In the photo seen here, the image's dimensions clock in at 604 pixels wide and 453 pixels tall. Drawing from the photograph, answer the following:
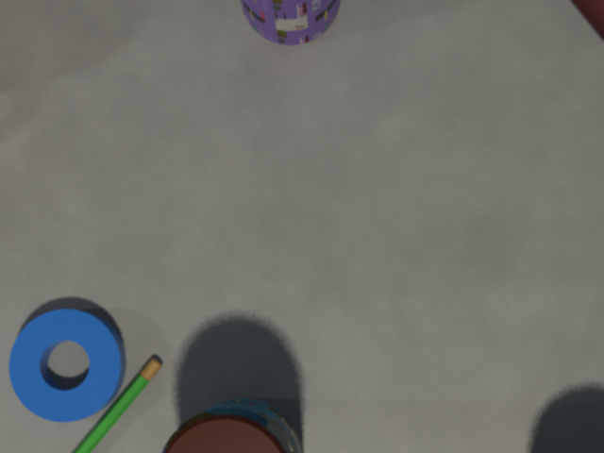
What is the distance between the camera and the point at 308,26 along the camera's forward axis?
677mm

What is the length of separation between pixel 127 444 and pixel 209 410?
0.13 metres

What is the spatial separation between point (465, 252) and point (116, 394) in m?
0.25

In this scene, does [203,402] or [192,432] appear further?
[203,402]

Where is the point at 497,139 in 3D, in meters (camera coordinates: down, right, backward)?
(-0.058, 0.130, -0.706)

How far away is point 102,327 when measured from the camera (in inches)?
26.74

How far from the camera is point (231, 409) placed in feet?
1.91

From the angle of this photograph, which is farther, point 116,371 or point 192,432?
point 116,371

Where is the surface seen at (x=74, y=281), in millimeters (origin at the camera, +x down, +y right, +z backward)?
(37, -151, -702)

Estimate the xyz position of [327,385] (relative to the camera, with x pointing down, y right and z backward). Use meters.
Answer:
(0.104, 0.017, -0.690)

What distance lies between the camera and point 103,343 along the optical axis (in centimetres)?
67.8

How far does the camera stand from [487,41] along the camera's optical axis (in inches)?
28.08

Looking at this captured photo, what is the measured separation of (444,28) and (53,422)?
36.8 centimetres

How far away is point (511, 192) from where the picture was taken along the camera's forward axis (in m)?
0.70

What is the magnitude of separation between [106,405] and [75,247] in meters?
0.11

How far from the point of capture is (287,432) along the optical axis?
24.03 inches

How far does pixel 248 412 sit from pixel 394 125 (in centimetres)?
23.0

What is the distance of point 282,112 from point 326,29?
0.06m

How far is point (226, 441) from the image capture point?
1.842 ft

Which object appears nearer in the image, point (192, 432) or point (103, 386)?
point (192, 432)

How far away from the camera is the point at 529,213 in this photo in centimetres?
69.9
